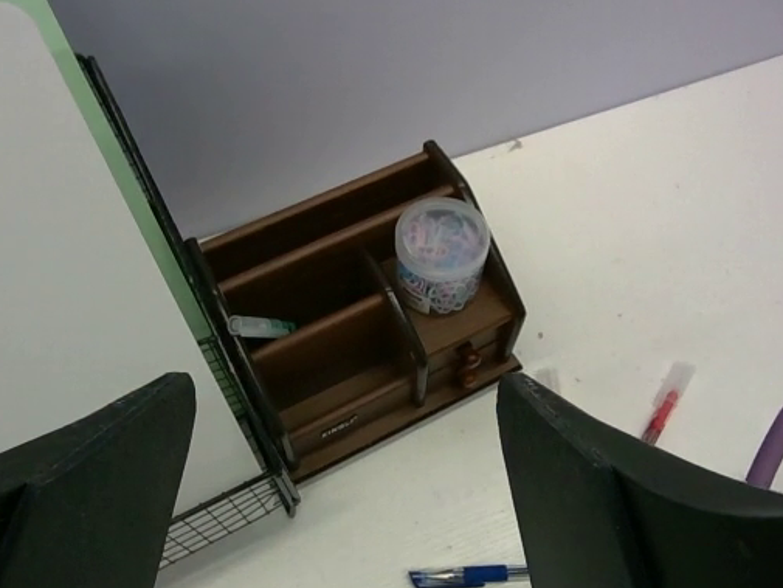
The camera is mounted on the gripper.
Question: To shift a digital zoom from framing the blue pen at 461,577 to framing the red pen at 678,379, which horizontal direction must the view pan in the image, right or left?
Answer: right

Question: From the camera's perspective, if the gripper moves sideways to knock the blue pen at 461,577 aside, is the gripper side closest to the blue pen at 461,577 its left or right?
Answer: right

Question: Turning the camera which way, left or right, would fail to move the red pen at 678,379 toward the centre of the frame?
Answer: left

